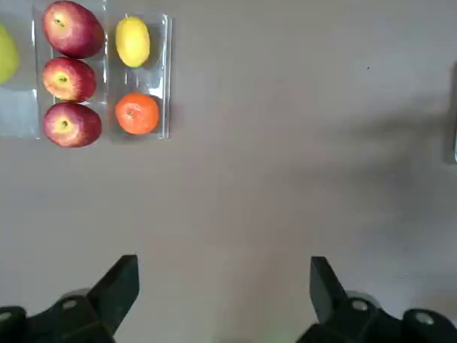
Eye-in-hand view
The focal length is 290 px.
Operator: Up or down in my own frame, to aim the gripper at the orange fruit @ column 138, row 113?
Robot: Go up.
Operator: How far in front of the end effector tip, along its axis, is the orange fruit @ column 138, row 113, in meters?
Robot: Roughly 0.364 meters ahead of the tips.
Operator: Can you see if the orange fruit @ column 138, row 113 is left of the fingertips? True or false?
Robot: true
